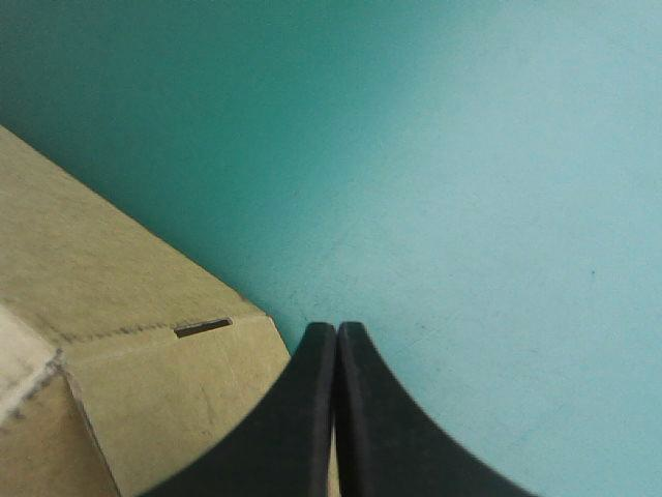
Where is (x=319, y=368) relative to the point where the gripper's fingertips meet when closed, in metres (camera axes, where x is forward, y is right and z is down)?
(-0.027, -0.003, -0.005)

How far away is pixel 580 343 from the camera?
0.324 m

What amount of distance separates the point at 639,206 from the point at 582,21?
0.465 feet

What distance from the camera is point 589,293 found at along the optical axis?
33.0cm

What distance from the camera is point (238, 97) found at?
1.235ft

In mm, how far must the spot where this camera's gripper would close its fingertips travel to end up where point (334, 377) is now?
25

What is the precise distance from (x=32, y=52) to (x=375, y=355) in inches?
15.87

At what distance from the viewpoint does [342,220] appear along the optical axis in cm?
35.3

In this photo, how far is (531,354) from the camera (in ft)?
1.062

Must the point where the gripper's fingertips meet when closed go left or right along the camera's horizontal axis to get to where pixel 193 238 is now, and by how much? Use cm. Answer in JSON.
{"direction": "left", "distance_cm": 9.5}

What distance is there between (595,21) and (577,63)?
0.123 ft

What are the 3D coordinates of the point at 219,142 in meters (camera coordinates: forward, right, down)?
(0.369, -0.079, -0.059)

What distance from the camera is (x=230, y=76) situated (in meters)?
0.381

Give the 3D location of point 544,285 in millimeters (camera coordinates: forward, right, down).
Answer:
(333, 139, 39)

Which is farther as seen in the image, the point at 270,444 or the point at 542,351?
the point at 542,351

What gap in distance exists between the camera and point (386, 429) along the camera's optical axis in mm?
76

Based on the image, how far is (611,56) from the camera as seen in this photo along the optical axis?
368 millimetres

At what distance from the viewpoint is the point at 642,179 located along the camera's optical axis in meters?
0.346

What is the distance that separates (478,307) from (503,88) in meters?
0.157

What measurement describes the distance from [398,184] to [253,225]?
105 millimetres

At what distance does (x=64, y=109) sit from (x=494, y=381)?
1.164ft

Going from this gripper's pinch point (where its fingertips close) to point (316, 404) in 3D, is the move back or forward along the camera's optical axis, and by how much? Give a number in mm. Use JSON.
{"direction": "back", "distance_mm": 39}

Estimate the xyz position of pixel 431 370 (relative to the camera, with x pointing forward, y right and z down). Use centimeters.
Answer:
(32.5, 6.5, 9.2)

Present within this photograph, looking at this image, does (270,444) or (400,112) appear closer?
(270,444)
